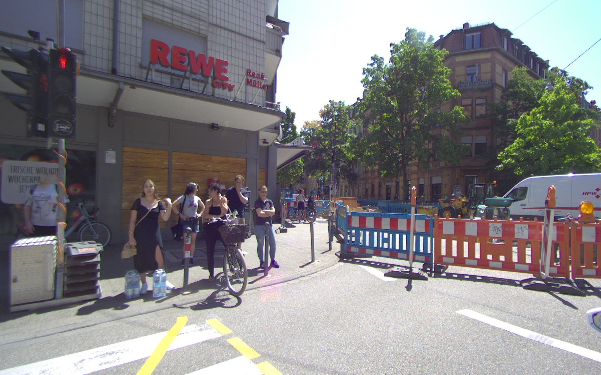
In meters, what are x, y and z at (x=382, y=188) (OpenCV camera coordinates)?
(12.30, -0.13, 47.75)

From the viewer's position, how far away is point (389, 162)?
103 feet

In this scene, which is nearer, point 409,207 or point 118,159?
point 118,159

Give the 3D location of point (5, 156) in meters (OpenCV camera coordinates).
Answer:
(-6.53, -0.70, 6.77)

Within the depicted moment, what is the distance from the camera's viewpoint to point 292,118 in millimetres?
9491

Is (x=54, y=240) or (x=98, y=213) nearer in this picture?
(x=54, y=240)

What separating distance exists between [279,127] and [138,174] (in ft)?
16.5

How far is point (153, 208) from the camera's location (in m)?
4.72

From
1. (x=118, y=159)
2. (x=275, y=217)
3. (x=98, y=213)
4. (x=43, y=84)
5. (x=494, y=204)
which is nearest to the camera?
(x=43, y=84)

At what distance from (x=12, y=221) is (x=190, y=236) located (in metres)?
4.21

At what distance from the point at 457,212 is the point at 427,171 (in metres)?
16.9

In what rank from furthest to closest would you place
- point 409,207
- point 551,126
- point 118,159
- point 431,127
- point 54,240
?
point 431,127
point 409,207
point 551,126
point 118,159
point 54,240

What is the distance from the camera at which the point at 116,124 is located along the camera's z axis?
312 inches

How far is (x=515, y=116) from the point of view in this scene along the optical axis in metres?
25.2

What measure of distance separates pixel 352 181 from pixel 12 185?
5353 centimetres

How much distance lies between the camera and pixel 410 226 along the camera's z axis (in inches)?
274

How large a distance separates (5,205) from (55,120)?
14.2 feet

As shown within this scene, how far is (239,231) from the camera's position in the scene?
473 cm

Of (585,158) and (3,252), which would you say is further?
(585,158)

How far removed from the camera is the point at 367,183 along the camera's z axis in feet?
173

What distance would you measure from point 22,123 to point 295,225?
897 cm

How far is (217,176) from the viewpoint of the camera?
31.7 feet

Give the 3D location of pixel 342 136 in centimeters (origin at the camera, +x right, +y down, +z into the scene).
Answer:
(730, -949, 5712)
